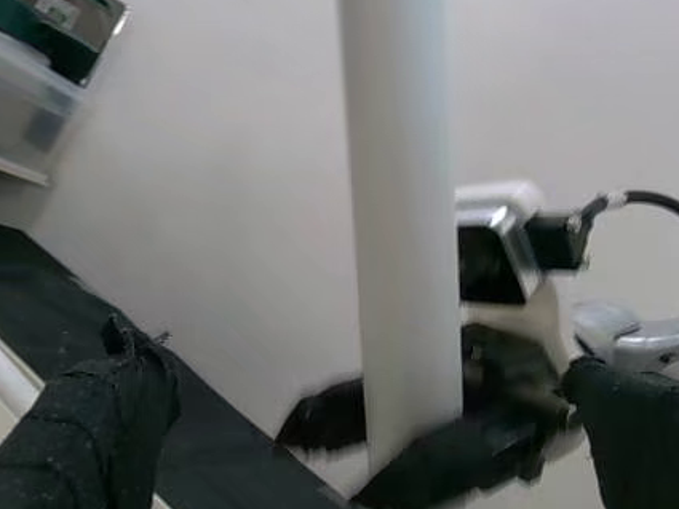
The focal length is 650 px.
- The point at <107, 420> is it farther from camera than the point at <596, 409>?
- Nope.
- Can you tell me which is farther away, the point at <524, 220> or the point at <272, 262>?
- The point at <272, 262>.
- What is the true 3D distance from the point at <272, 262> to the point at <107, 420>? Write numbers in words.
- Thirty inches.
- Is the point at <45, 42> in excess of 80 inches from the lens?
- Nope.
